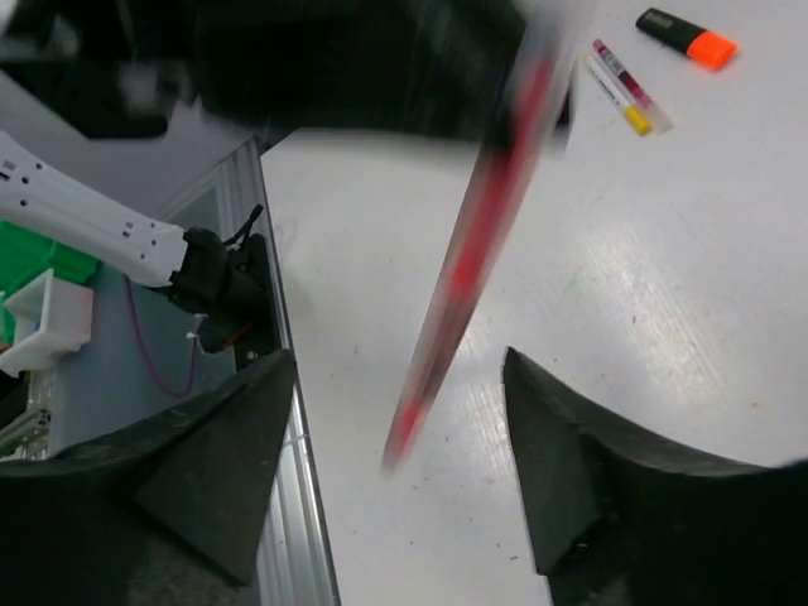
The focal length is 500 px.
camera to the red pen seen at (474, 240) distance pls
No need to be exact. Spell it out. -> Nine centimetres
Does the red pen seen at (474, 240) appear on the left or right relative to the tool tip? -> Right
